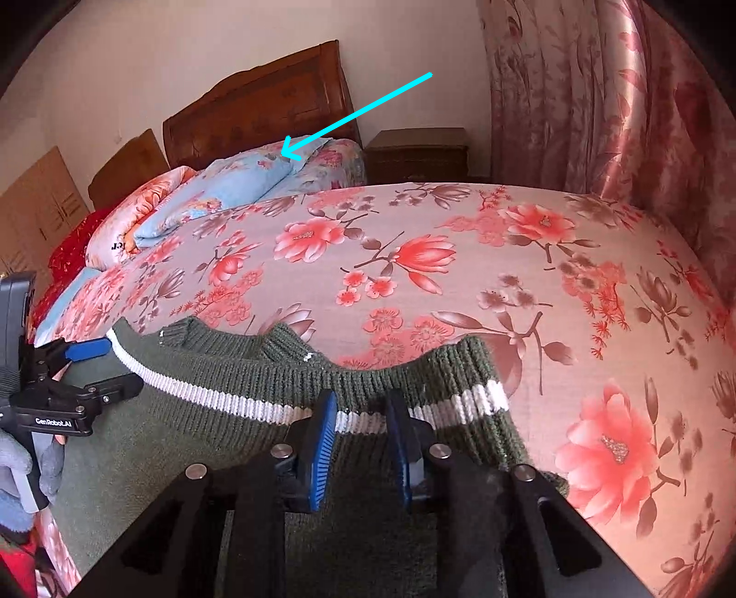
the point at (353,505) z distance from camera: 4.0 inches
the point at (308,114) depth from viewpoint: 48.4 inches
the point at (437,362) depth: 4.4 inches
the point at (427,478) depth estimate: 2.7 inches
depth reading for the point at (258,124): 51.8 inches
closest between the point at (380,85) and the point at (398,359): the point at (398,359)
